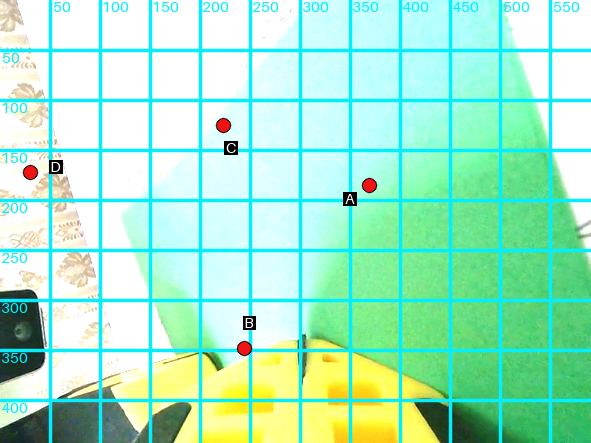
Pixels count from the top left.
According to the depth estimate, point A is 6.5 cm from the camera.
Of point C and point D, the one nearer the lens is point C.
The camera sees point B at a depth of 13.4 cm.
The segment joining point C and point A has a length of 5.6 cm.
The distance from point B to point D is 61.4 cm.
